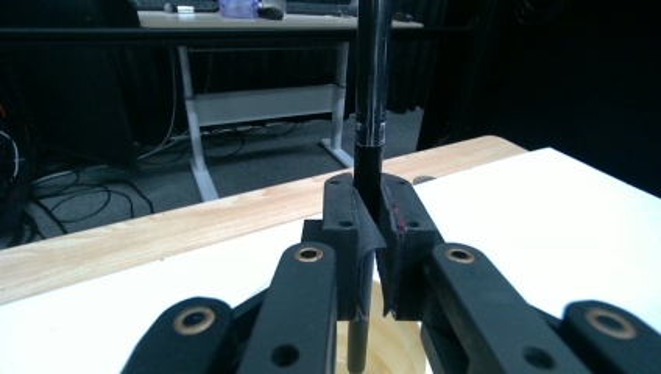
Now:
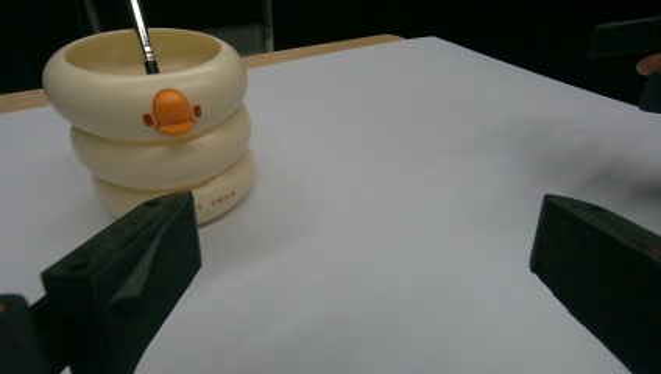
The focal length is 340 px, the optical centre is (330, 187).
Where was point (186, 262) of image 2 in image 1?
on the gripper
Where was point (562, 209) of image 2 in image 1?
on the gripper
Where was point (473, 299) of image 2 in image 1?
out of view
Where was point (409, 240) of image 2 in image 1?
out of view
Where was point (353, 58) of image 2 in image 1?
[470, 185]
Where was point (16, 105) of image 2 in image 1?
[133, 239]
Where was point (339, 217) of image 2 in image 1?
out of view
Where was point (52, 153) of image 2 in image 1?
hidden
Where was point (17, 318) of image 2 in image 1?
on the gripper
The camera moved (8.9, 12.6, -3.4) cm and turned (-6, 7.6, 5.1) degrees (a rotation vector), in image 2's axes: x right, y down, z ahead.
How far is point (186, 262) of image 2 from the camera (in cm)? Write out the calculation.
Match in image 1: it moves with the camera, so can't triangulate
Estimated depth ≈ 7.9 cm
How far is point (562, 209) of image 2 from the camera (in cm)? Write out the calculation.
Match in image 1: it moves with the camera, so can't triangulate
Estimated depth ≈ 7.8 cm
